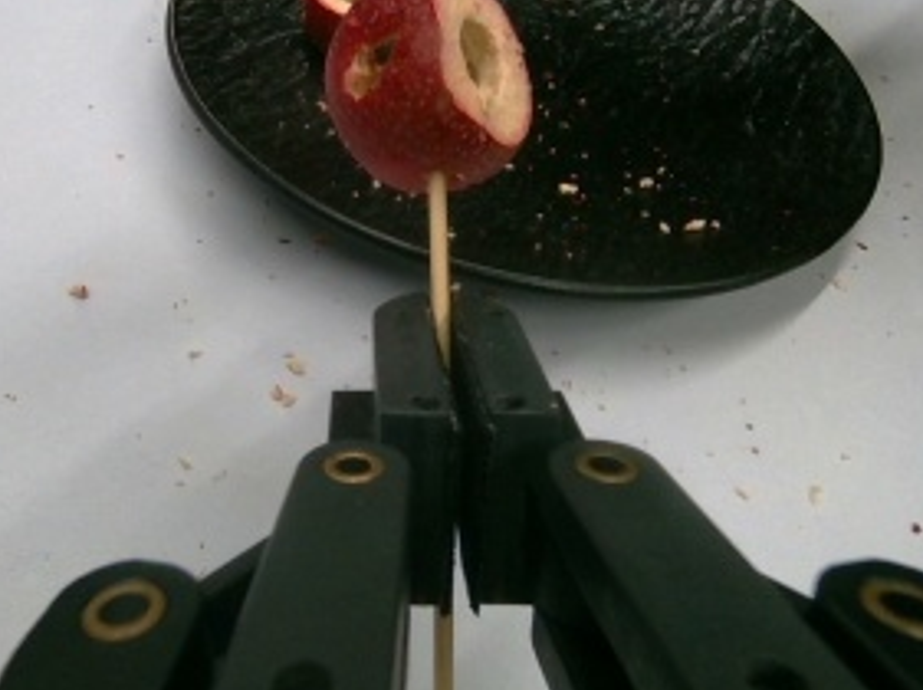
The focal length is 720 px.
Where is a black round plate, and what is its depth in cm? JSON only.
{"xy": [691, 175], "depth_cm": 19.6}
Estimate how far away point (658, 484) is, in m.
0.067
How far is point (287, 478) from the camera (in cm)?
14.2
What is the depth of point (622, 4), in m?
0.252
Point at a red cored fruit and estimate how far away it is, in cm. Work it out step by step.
Pixel: (428, 96)
Opposite edges: (326, 80), (527, 80)
Size in the image = 527 - 326 = 201 px
Real size ≈ 2.5 cm
Distance from the camera = focal length * real size / size in the image = 720 * 2.5 / 201 = 9.0 cm
